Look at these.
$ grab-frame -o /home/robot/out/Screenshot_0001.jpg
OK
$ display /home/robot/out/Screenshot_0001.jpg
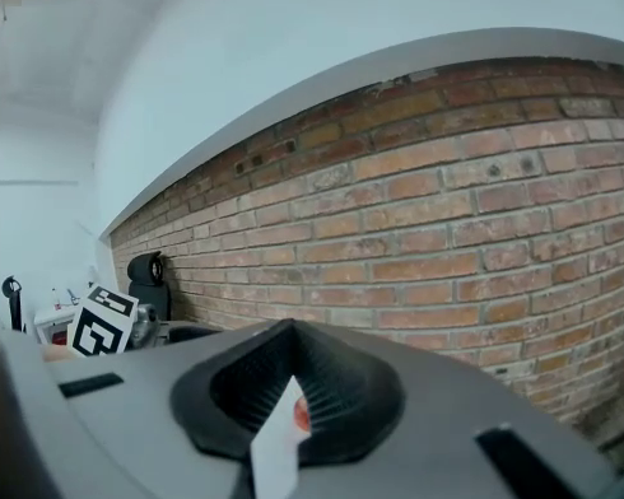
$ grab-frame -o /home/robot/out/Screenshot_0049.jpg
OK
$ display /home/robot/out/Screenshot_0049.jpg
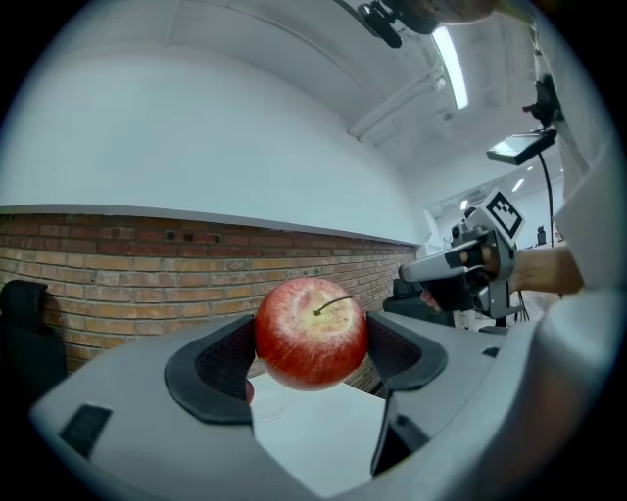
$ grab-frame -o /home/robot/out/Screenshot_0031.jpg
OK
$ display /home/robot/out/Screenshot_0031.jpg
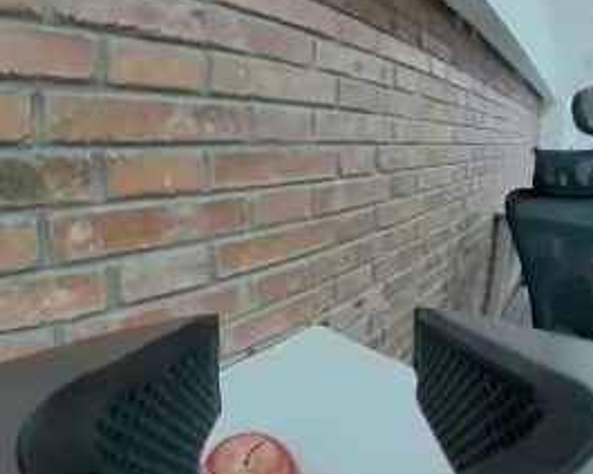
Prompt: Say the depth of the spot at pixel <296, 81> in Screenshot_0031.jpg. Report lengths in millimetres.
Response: Its depth is about 447 mm.

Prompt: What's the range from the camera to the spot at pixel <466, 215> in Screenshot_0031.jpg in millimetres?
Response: Depth: 1046 mm.

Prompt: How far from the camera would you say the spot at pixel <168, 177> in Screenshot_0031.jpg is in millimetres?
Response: The depth is 358 mm.

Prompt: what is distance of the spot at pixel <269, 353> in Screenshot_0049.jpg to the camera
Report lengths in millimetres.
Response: The depth is 65 mm.

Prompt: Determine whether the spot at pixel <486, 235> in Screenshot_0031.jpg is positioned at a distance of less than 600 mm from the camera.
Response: no

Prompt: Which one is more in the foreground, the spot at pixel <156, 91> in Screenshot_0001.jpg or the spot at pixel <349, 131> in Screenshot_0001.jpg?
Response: The spot at pixel <349, 131> in Screenshot_0001.jpg is closer to the camera.

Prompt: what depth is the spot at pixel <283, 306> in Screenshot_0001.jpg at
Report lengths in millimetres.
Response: Depth: 551 mm.

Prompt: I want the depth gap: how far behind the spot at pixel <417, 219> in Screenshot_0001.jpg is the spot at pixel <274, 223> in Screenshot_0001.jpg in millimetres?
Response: The spot at pixel <274, 223> in Screenshot_0001.jpg sits 156 mm further back.

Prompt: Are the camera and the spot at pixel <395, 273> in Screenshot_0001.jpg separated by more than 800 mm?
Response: no

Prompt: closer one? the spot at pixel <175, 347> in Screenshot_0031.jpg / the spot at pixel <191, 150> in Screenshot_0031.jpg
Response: The spot at pixel <175, 347> in Screenshot_0031.jpg, it seems.

